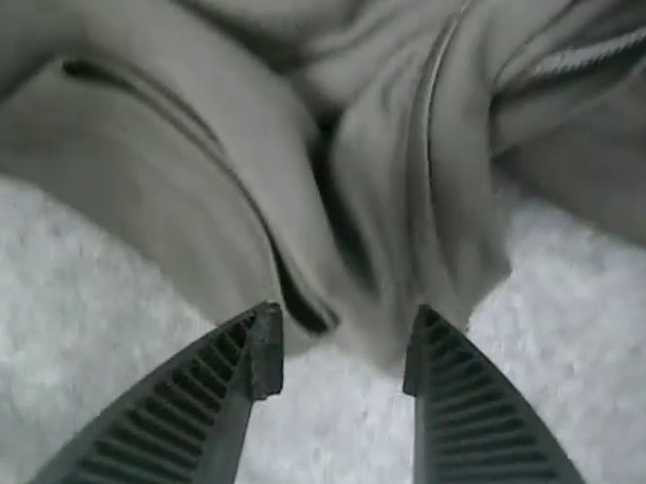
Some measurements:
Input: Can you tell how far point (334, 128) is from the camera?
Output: Estimated at 17.3 cm.
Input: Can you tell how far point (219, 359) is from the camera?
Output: Estimated at 11.2 cm.
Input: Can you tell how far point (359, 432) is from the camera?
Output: Estimated at 22.4 cm.
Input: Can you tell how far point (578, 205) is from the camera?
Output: Estimated at 19.1 cm.
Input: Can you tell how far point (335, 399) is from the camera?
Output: Estimated at 21.9 cm.
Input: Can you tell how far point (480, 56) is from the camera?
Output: Estimated at 16.6 cm.
